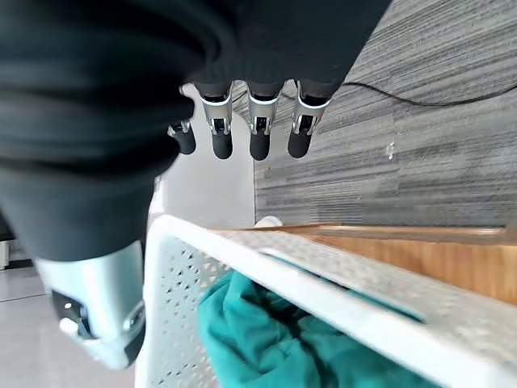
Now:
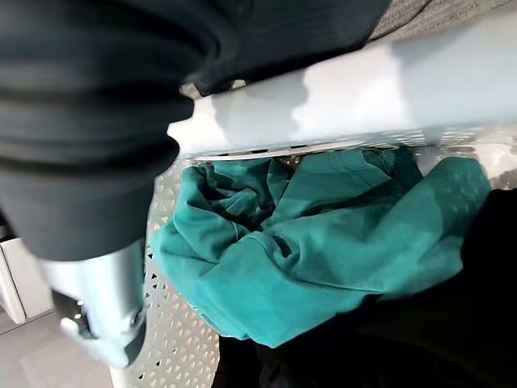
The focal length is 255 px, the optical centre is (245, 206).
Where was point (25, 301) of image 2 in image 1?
hidden
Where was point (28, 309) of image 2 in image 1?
hidden
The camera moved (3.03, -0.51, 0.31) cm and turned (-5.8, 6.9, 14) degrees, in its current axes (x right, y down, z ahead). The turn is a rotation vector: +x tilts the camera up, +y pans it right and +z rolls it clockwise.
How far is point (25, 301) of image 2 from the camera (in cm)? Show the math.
Match in image 1: hidden, so can't triangulate
Depth ≈ 49.2 cm
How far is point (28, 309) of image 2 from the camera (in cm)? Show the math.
Match in image 1: hidden, so can't triangulate
Depth ≈ 49.4 cm
